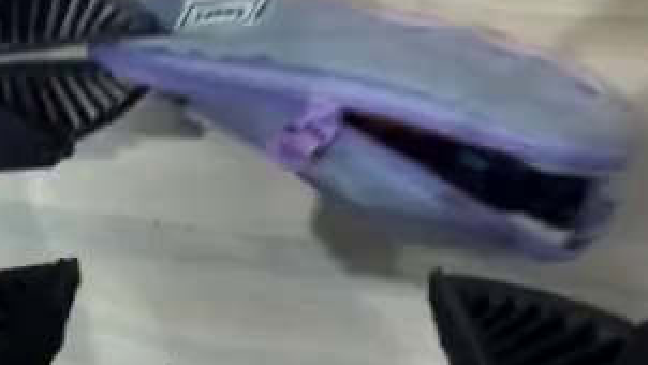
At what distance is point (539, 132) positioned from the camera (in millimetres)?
255

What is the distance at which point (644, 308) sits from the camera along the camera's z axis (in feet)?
1.121

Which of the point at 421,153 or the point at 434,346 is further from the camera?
the point at 434,346

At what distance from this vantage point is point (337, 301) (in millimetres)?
386

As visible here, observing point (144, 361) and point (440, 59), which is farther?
point (144, 361)

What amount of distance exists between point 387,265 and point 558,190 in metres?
0.115

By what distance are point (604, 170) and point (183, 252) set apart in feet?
0.739

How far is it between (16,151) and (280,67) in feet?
0.344

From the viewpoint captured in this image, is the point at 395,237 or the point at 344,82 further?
the point at 395,237

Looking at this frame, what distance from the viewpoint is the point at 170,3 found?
0.324 metres

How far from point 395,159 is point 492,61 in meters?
0.050

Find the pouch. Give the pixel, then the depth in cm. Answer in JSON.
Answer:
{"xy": [406, 82], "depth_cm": 26.4}

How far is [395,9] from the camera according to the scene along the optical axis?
0.357m

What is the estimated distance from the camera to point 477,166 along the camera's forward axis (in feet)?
0.938

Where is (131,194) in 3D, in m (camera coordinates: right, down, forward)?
(-0.104, 0.006, 0.417)

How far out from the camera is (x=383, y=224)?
14.67 inches

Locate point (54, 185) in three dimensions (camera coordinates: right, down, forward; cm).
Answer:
(-15.3, 0.2, 43.3)

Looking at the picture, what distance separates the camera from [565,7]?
0.335 meters
